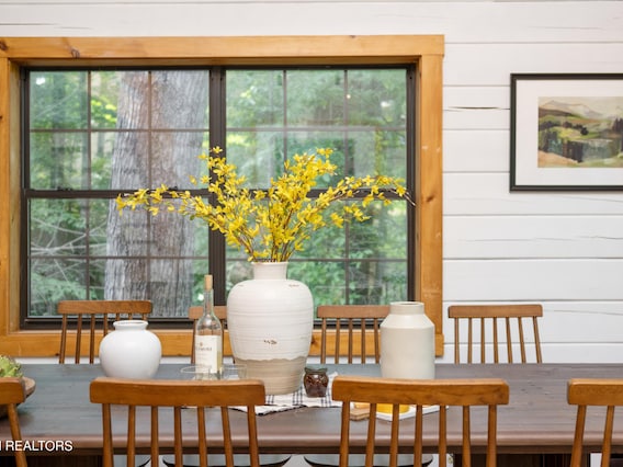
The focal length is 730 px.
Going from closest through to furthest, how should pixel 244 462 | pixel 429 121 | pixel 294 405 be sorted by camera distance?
1. pixel 294 405
2. pixel 244 462
3. pixel 429 121

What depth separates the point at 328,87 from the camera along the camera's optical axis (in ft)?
11.2

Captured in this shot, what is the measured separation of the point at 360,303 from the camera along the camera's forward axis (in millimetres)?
3422

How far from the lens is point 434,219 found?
324 centimetres

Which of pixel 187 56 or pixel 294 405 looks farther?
pixel 187 56

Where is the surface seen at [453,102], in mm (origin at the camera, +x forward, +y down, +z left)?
(3264, -585, -634)

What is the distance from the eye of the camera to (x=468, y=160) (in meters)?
3.27

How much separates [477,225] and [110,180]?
1697mm

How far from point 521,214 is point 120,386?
237 centimetres

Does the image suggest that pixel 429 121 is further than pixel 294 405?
Yes

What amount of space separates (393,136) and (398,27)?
1.60 ft

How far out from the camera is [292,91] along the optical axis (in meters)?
3.42

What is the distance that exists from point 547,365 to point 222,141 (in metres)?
1.77

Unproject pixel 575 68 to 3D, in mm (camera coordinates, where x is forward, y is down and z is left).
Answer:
(3251, -737, -1177)

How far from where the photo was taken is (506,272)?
327 cm

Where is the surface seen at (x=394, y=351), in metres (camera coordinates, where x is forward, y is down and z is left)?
(1.89, 0.30, -0.21)

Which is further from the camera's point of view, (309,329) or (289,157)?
(289,157)

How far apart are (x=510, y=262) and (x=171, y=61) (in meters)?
1.77

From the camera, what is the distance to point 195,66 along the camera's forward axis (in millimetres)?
3378

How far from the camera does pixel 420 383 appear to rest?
50.4 inches

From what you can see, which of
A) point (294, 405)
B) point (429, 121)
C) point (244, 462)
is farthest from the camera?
point (429, 121)

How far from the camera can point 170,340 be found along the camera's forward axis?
325 cm

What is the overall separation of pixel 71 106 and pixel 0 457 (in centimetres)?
197
